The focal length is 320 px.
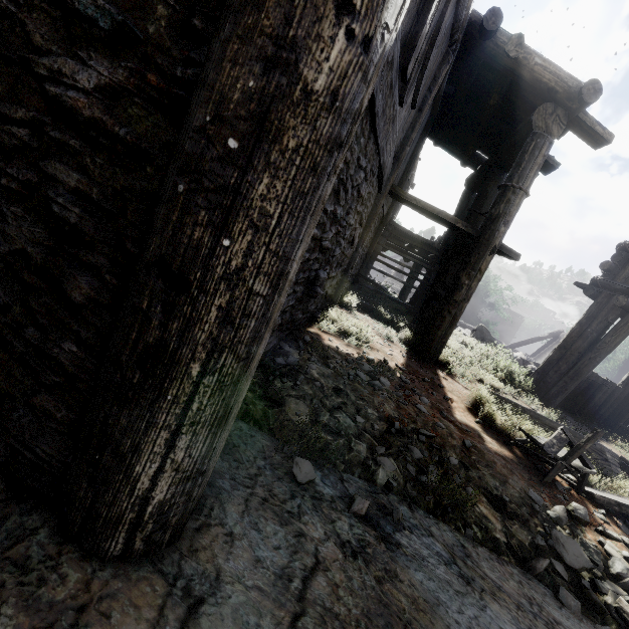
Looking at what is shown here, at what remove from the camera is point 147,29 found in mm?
1096

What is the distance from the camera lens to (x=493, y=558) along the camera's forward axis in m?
2.34

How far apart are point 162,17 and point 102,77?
291 millimetres

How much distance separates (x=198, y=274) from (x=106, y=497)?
2.91 feet

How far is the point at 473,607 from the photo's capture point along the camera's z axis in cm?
181

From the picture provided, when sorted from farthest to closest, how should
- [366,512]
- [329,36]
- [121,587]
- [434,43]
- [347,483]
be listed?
[434,43] > [347,483] > [366,512] > [121,587] > [329,36]

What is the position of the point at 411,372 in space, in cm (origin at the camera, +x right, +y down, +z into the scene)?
(148, 89, 491)

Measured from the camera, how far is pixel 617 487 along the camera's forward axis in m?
3.82

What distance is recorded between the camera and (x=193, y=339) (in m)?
1.04

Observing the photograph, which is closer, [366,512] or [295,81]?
[295,81]

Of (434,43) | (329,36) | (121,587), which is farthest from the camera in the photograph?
(434,43)

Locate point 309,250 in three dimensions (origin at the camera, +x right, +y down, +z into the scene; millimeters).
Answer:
(-40, -537, 2717)

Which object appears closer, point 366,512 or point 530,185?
point 366,512

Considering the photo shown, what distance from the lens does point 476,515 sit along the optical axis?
2601 millimetres

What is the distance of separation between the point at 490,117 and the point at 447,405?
259 inches

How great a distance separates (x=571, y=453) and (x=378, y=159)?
366cm

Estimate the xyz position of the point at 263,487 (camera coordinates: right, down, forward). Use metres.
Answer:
(-0.31, 1.05, 1.95)

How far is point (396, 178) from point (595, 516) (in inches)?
245

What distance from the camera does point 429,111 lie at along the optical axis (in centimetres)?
705

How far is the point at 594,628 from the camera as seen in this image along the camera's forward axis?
7.12 ft

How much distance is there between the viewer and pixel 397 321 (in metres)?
7.72

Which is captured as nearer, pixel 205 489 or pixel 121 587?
pixel 121 587

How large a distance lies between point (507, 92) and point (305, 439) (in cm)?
774
